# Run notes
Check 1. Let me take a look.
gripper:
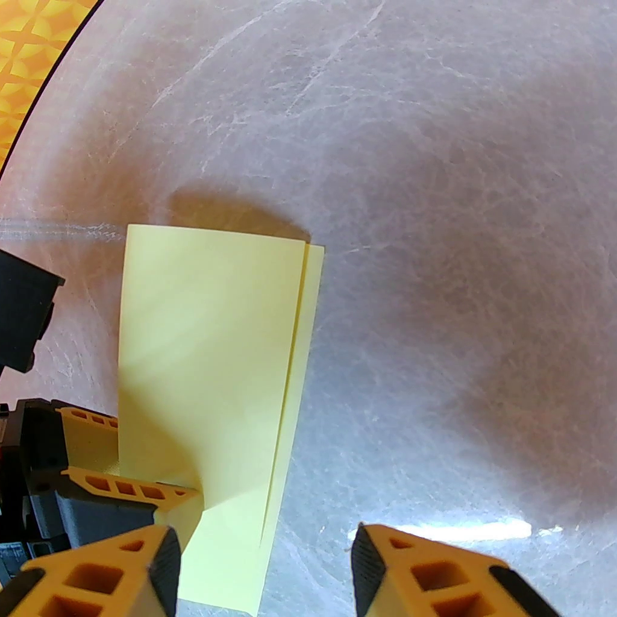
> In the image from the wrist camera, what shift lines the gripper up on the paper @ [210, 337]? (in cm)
left: 2.0 cm / up: 0.9 cm
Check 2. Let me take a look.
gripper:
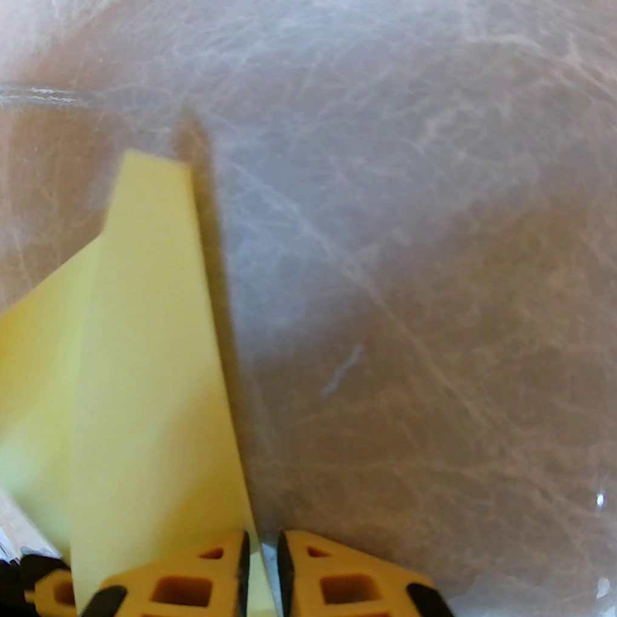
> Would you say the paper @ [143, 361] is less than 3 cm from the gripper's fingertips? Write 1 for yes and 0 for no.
0
